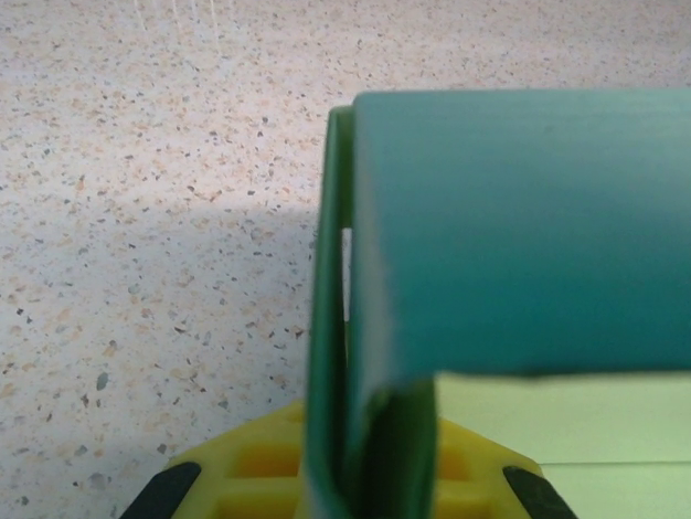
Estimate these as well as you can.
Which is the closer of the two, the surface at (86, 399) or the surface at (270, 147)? the surface at (86, 399)
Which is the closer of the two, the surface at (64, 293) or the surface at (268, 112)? the surface at (64, 293)
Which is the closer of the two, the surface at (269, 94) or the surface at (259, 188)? the surface at (259, 188)
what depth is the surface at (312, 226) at roughly 6.9 in
